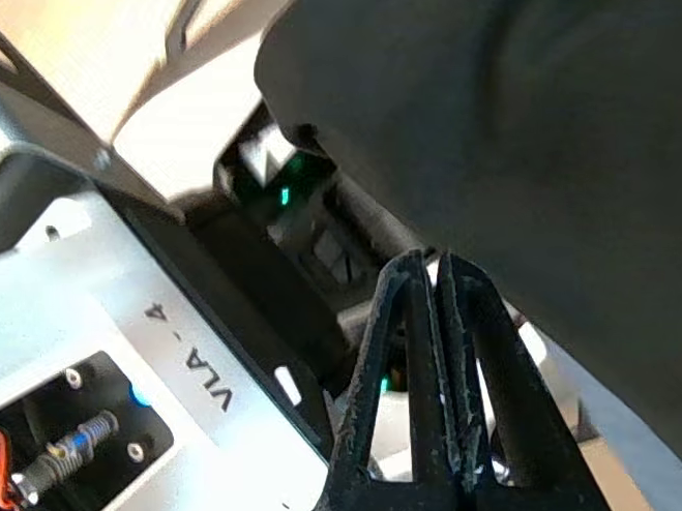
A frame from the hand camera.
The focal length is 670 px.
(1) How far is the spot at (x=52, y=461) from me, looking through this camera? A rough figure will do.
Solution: Its depth is about 0.36 m.
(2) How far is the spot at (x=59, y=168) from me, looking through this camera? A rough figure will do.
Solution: Its depth is about 0.34 m.
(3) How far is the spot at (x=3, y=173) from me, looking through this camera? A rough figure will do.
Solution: Its depth is about 0.34 m.
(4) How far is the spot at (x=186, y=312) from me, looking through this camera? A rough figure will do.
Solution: Its depth is about 0.33 m.
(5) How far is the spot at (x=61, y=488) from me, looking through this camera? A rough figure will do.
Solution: Its depth is about 0.37 m.
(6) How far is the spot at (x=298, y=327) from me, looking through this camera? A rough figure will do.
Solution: Its depth is about 0.41 m.
